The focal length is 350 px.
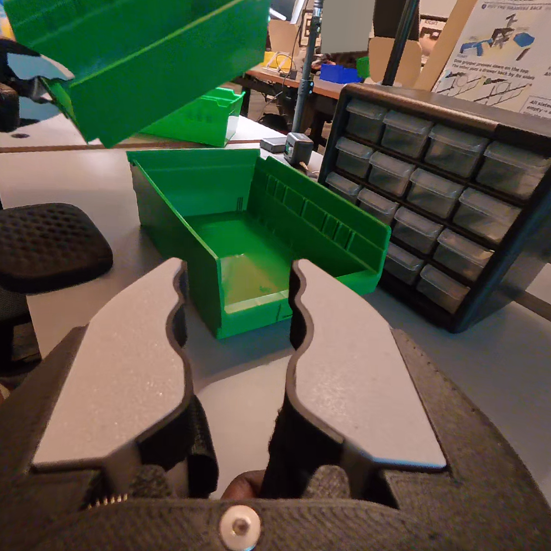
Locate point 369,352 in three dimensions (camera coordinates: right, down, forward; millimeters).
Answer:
(22, 19, 88)

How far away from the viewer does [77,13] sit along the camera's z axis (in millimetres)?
476

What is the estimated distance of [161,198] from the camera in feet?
1.195

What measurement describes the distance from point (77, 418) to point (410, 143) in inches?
17.38

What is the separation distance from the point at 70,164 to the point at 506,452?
2.495 ft

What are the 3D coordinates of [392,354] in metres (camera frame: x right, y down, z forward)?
(0.028, 0.019, 0.088)

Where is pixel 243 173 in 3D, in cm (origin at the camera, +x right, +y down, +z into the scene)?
(-5.5, -16.3, 57.0)

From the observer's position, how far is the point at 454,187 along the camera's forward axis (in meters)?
0.392

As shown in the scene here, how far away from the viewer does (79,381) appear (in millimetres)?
72

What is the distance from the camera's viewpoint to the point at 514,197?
354 millimetres

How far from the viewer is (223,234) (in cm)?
52.7

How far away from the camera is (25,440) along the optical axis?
5.9cm

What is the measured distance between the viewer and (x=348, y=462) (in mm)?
65

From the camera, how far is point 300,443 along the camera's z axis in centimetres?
7.3

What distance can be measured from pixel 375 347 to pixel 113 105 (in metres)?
0.439

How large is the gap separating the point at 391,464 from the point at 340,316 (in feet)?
0.139

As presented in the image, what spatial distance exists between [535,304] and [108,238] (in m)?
0.595
